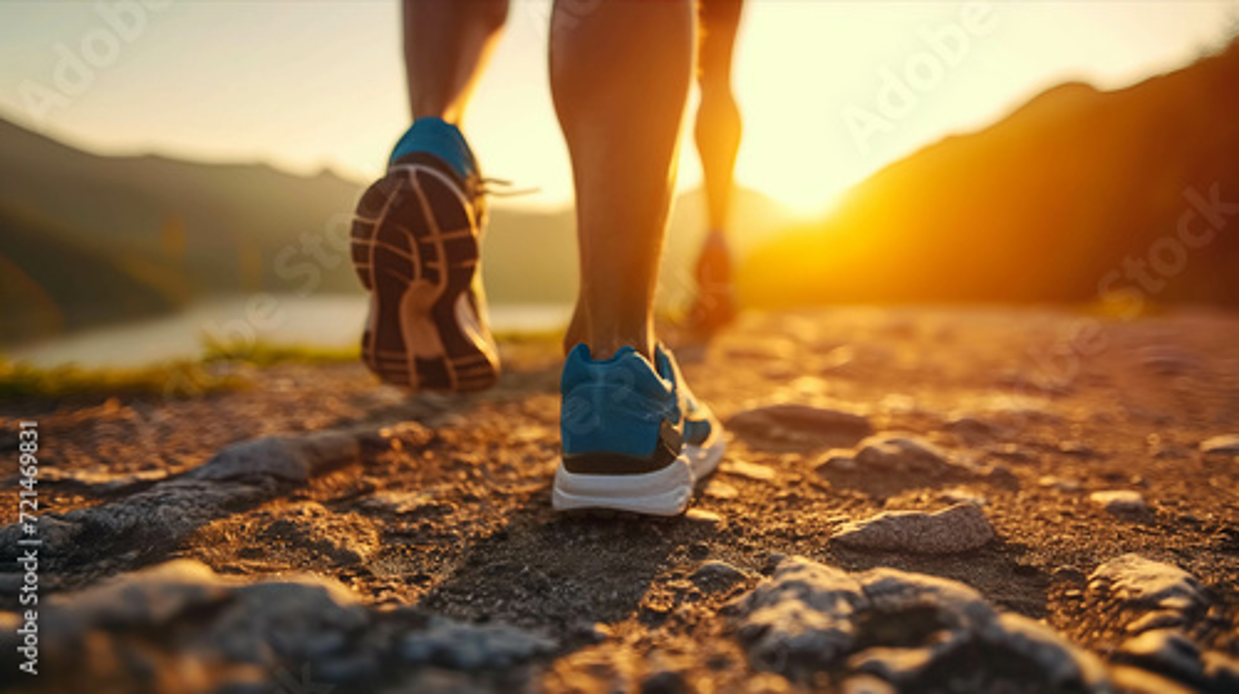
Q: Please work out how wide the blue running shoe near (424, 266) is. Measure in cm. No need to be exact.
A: 9 centimeters
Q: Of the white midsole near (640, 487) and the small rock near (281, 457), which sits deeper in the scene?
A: the small rock
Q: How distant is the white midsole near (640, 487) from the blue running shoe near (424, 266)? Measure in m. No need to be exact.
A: 0.23 meters
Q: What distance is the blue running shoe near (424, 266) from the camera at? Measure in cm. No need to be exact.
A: 60 centimeters
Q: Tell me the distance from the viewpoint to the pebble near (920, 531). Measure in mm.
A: 482 millimeters
